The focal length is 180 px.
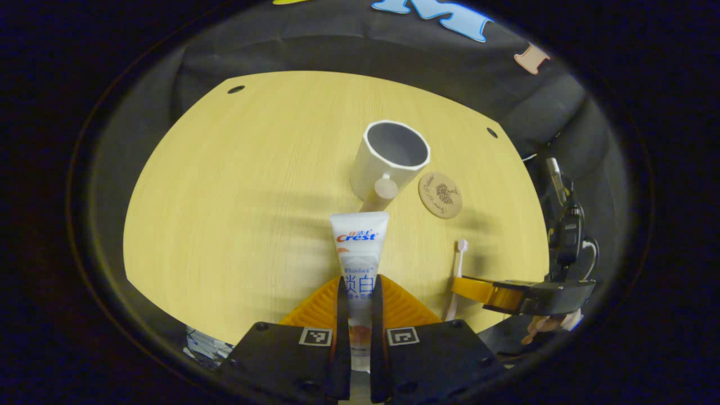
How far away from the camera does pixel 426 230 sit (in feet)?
0.83

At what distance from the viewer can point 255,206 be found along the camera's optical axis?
0.22 meters

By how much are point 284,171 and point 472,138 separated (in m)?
0.48

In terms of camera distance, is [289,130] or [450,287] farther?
[289,130]

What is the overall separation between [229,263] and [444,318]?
32.4 cm

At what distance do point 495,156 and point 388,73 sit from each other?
0.48 meters

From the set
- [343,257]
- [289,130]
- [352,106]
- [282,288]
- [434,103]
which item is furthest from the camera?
[434,103]

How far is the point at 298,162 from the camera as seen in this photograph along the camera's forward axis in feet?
0.86

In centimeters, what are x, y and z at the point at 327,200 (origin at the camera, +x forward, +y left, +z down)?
(24.5, 4.6, -0.6)

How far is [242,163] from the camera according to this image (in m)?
0.24

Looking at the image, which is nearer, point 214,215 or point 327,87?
point 214,215

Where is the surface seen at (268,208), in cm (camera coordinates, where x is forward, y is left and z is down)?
(22.3, 12.7, 0.6)

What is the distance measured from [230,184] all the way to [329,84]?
1.376 feet

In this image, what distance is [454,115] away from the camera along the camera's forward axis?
17.35 inches

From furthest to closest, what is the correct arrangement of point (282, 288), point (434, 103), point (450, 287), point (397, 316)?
point (434, 103)
point (450, 287)
point (282, 288)
point (397, 316)

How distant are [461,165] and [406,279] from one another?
11.15 inches

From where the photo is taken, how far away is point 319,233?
224mm

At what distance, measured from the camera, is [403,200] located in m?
0.27

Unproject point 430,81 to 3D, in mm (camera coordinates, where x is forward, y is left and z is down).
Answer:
(475, -263, -519)

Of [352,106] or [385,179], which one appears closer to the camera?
[385,179]

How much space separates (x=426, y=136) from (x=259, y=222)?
14.38 inches

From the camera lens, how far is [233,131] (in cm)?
26.7

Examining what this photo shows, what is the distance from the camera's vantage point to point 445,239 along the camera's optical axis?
253 mm
